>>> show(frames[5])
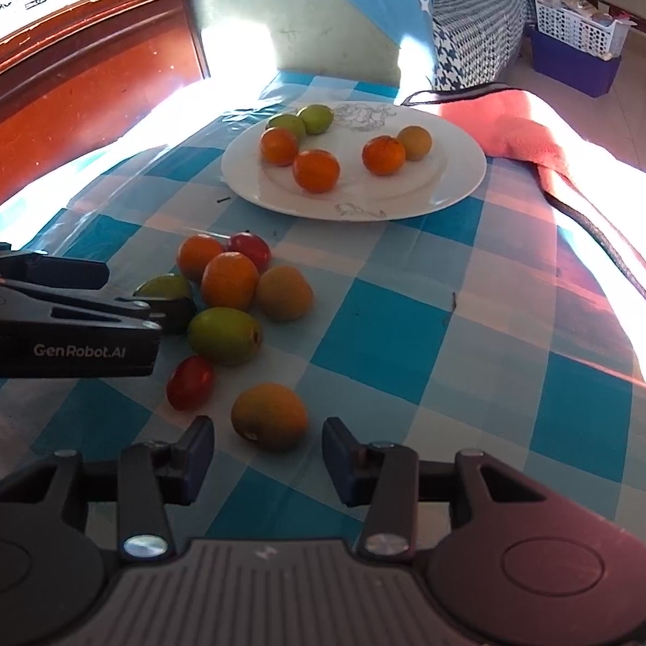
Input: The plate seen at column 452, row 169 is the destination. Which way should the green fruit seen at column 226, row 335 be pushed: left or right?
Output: right
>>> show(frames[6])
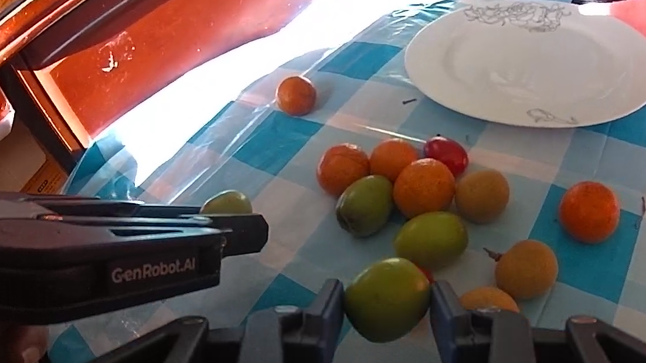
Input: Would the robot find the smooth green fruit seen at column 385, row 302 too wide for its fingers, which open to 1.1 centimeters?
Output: yep
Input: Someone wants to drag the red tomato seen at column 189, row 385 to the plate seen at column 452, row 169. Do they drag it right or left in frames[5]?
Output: right
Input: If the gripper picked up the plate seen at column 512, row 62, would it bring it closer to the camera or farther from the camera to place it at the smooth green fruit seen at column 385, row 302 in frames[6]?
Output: closer
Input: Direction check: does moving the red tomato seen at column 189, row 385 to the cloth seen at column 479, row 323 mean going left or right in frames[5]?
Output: right
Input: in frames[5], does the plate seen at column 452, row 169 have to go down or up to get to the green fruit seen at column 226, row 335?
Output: down
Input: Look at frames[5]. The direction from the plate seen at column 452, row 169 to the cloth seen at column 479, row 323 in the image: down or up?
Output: down
